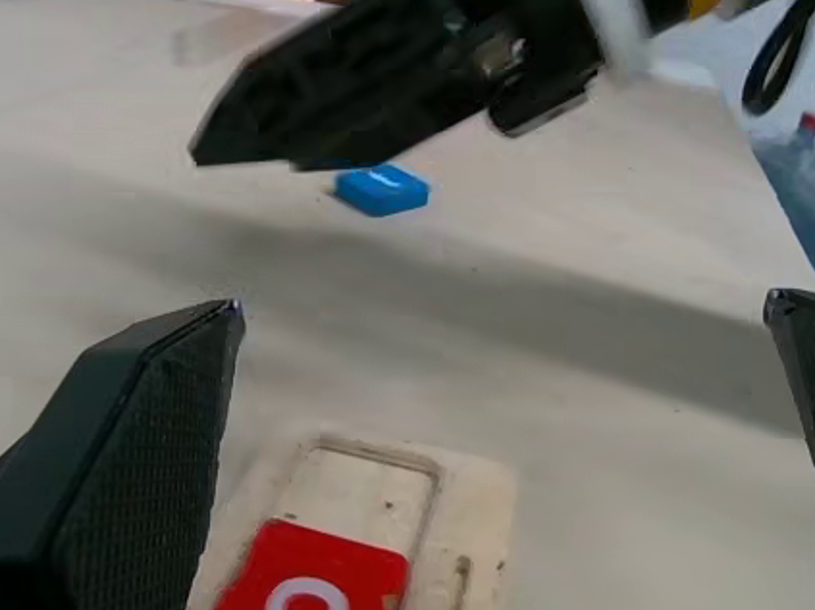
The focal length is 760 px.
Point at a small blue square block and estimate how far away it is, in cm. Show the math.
Location: (386, 189)
Edges: (339, 199), (424, 183)
Apparent size = sqrt((424 - 339)^2 + (199 - 183)^2) = 86 px
Real size ≈ 3.8 cm
Distance from the camera = focal length * real size / apparent size = 760 * 3.8 / 86 = 33.6 cm
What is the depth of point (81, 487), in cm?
6.1
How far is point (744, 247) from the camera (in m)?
0.351
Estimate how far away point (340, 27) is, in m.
0.182
